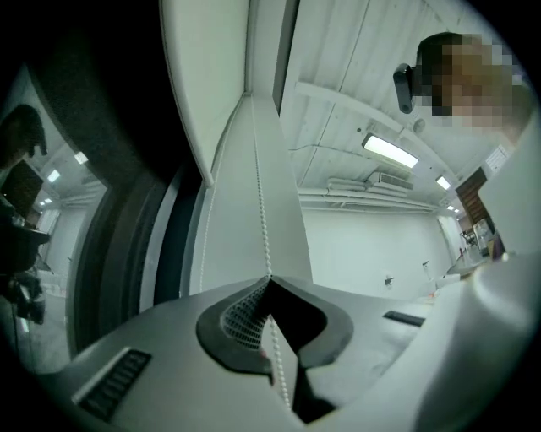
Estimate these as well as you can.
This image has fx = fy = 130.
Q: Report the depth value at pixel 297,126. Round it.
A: It's 1.5 m away.
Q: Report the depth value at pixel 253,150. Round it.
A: Depth: 0.4 m.
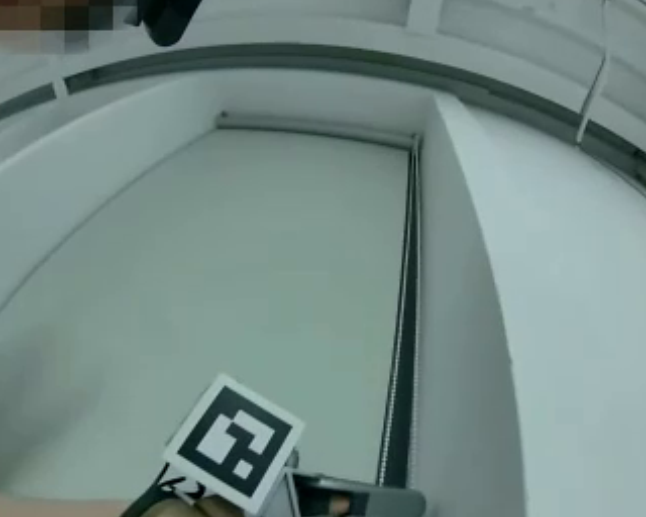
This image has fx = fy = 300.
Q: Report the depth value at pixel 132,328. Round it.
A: It's 0.4 m away.
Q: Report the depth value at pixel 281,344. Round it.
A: Depth: 0.4 m.
